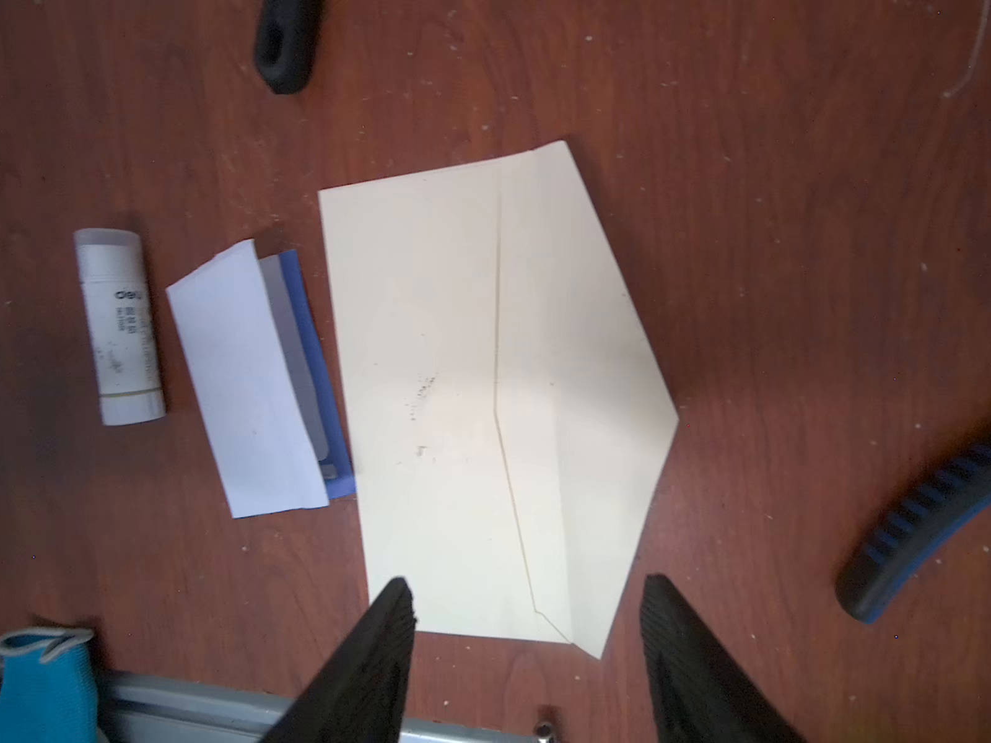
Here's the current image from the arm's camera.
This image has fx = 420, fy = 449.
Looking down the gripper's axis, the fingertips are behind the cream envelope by 111 millimetres.
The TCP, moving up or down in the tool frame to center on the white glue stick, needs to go 2 millimetres up.
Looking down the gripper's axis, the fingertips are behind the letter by 132 millimetres.
